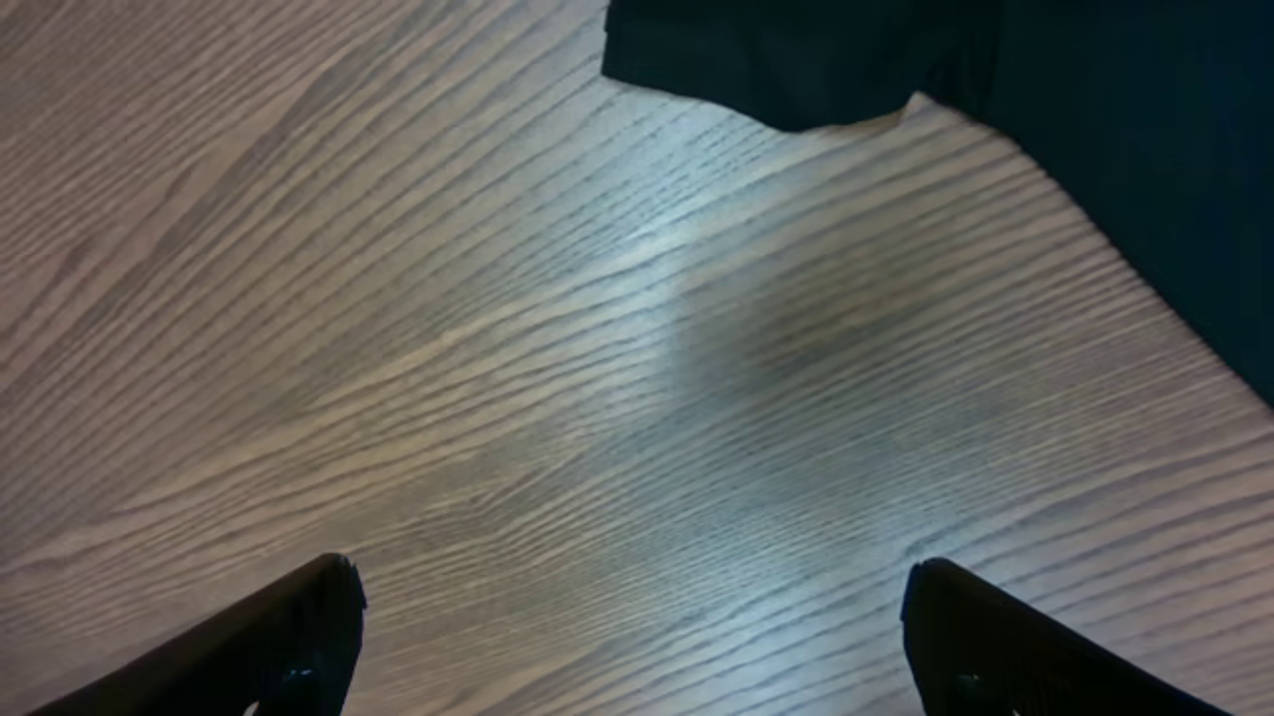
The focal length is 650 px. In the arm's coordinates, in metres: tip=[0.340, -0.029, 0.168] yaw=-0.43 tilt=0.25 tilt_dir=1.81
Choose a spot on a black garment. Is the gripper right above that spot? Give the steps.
Black garment: at (1125, 82)
Spot straight below the gripper: (700, 340)
Offset right in the picture ≈ 0.141 m
Offset up in the picture ≈ 0.096 m
Picture right, in the arm's axes = (cos(yaw), sin(yaw)) = (cos(-0.43), sin(-0.43)) = (0.909, -0.417)
Picture up, in the arm's axes = (-sin(yaw), cos(yaw)) = (0.417, 0.909)
Move = offset right · picture right + offset up · picture up = 0.141 · (0.909, -0.417) + 0.096 · (0.417, 0.909) = (0.168, 0.028) m
New position = tip + move = (0.340, -0.029) + (0.168, 0.028) = (0.508, -0.001) m
Length of the move = √(0.168² + 0.028²) = 0.170 m
Lined up (within 0.02 m)? 0.170 ≥ 0.02, so no
